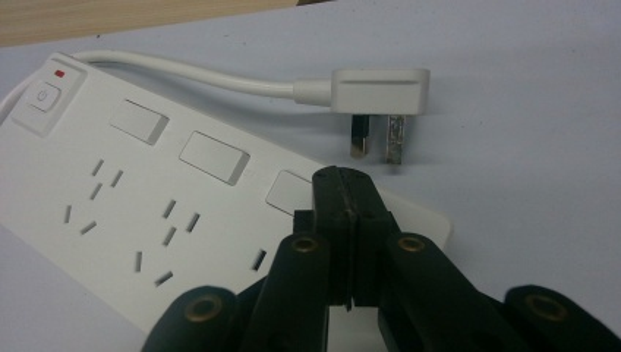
Question: For this photo, is the spot at pixel (366, 85) or the spot at pixel (78, 96) closer to the camera? Tell me briefly.
Answer: Should be the spot at pixel (366, 85).

Question: How far do you reckon the spot at pixel (57, 206) is from the spot at pixel (412, 53)? Round it. Tell me briefly.
Answer: Somewhere around 0.17 m.

Question: Which is at a greater distance from the camera, the spot at pixel (412, 53) or the spot at pixel (596, 175)? Answer in a sentence.
Answer: The farther one is the spot at pixel (412, 53).

